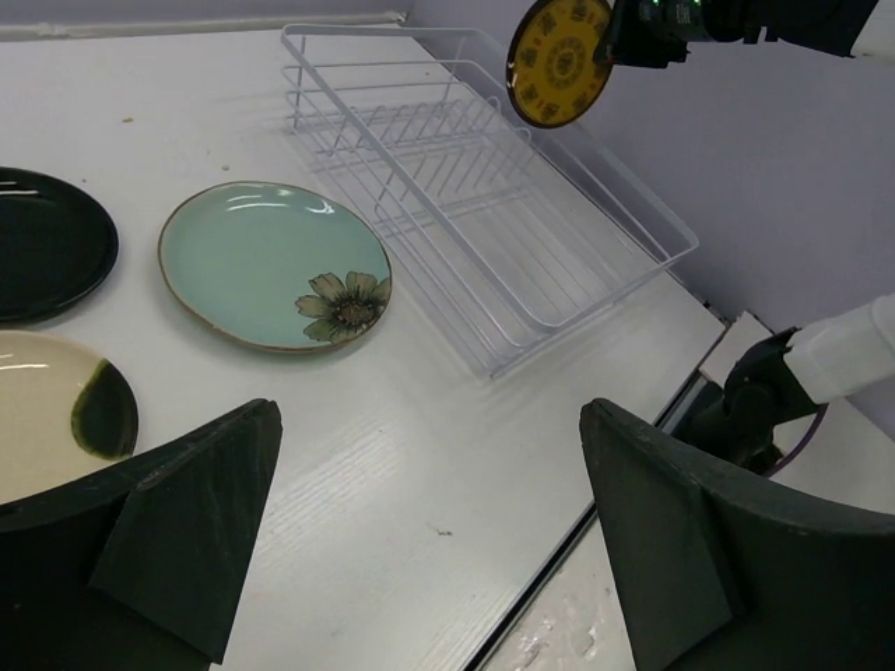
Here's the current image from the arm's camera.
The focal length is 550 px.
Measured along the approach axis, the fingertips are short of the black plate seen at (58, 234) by 25 cm.
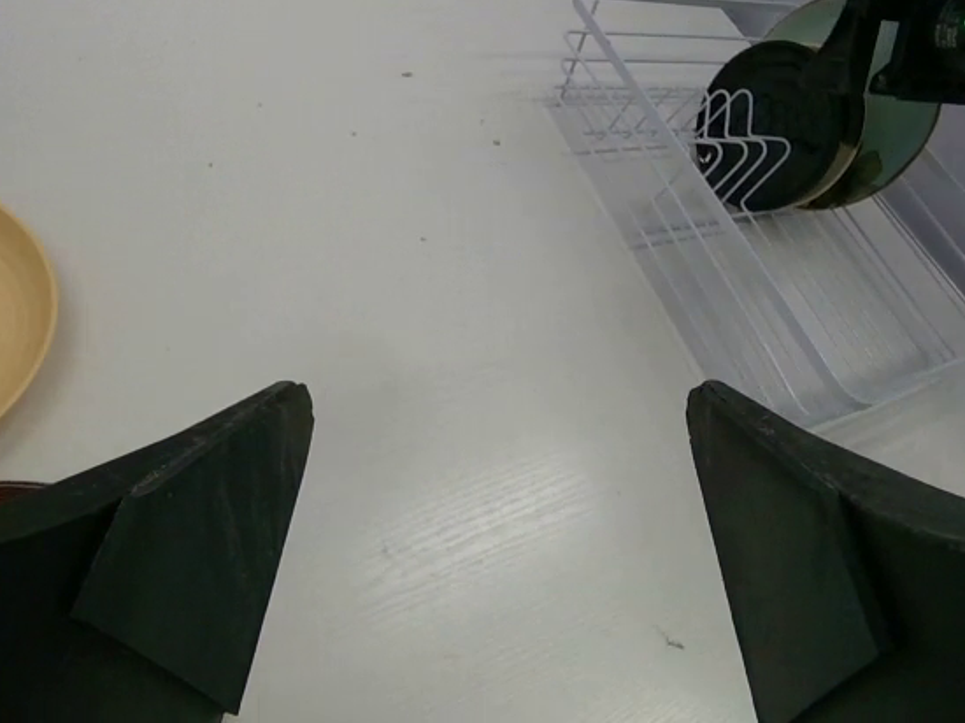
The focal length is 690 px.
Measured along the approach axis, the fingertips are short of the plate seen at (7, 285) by 16 cm.
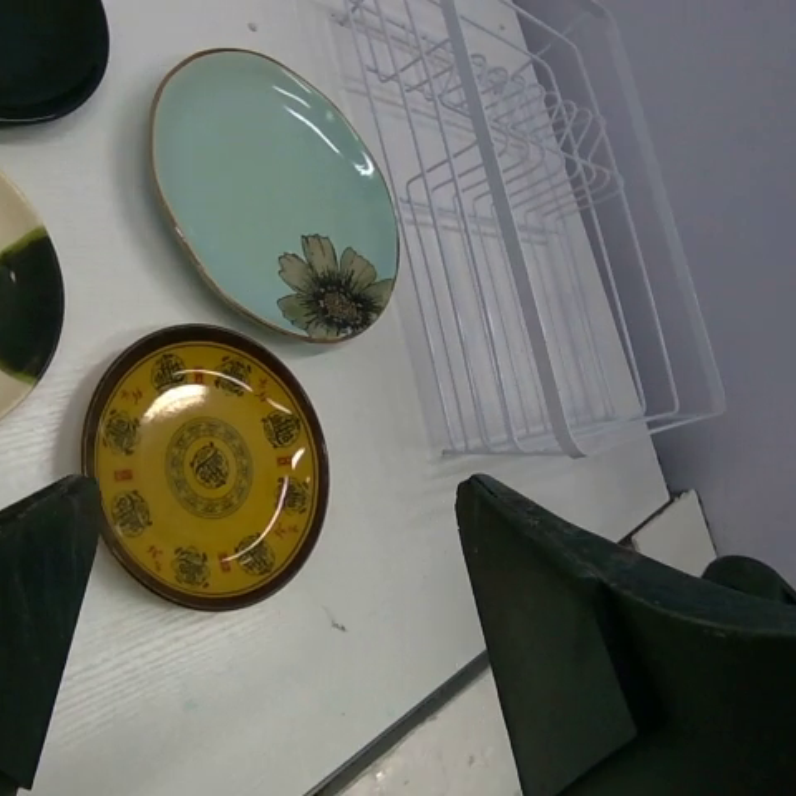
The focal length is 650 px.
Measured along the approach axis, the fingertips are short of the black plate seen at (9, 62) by 25 cm.
